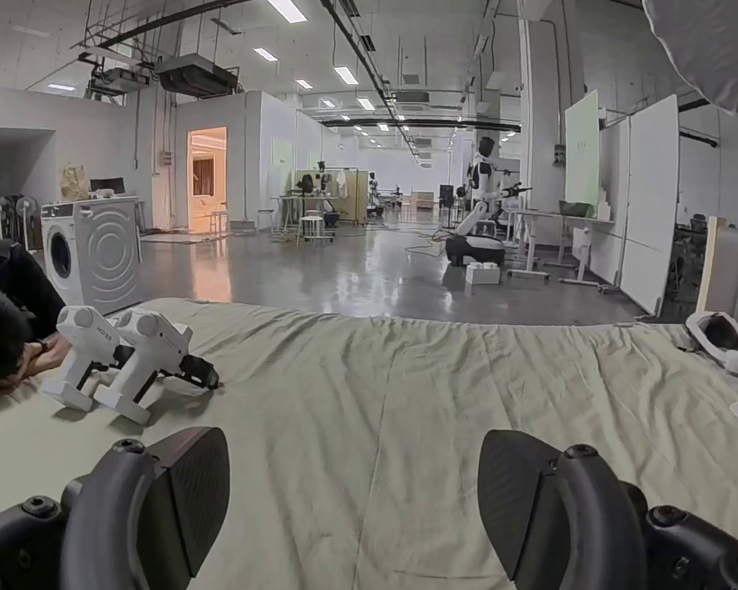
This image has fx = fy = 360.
Estimate how far pixel 167,88 lies from pixel 514,132 in the physical scene. Answer in m. Reply in plain English.
Answer: I'd say 6.94 m.
What's the distance from my viewpoint to pixel 405,47, in m? Reply in plain English.
Answer: I'd estimate 6.35 m.
Which of pixel 514,132 and pixel 247,396 is the camera farther from? Reply in plain English.
Answer: Pixel 514,132 is the more distant one.
What's the distance from my viewpoint to pixel 111,155, in m? Reply in plain English.
Answer: The depth is 5.52 m.
Depth reading at pixel 147,122, in m? Reply in plain English.
Answer: The depth is 5.79 m.
Need to know if pixel 167,88 is further from the camera than pixel 554,310.
Answer: Yes.
